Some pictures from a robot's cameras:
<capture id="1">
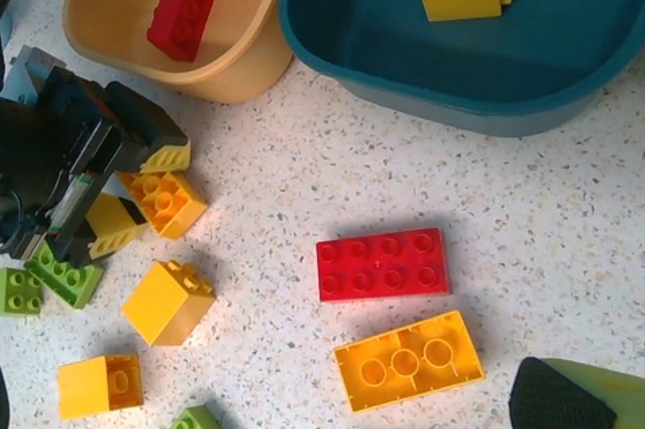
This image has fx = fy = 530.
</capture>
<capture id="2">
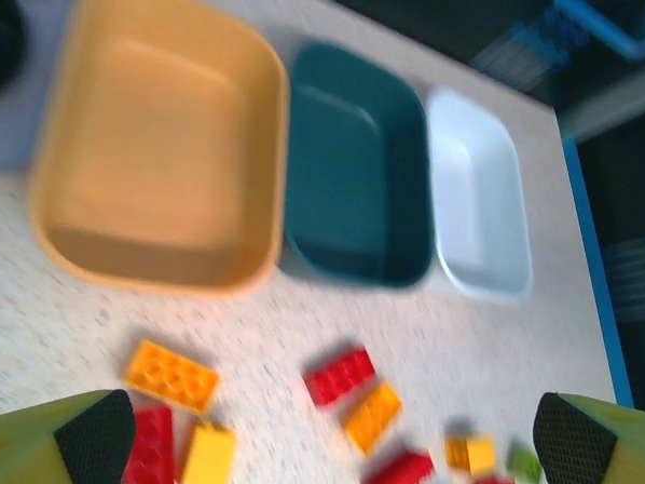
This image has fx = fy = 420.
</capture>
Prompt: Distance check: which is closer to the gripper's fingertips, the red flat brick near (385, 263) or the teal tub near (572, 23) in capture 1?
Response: red flat brick

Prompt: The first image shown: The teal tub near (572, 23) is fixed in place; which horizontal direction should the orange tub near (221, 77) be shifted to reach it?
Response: right

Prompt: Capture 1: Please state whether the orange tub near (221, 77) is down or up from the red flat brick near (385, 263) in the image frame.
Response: up

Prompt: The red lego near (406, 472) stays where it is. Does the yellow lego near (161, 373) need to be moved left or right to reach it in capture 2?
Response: right

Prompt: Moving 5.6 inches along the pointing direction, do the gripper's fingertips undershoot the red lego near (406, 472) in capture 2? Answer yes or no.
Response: Yes

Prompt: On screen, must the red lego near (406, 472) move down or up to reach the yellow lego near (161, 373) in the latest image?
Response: up

